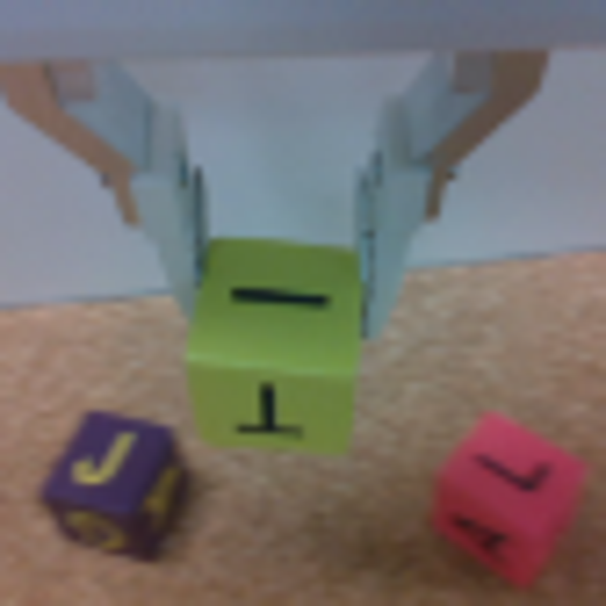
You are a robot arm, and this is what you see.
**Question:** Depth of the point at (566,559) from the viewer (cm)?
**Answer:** Somewhere near 26.0 centimeters.

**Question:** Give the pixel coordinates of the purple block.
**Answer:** (119,472)

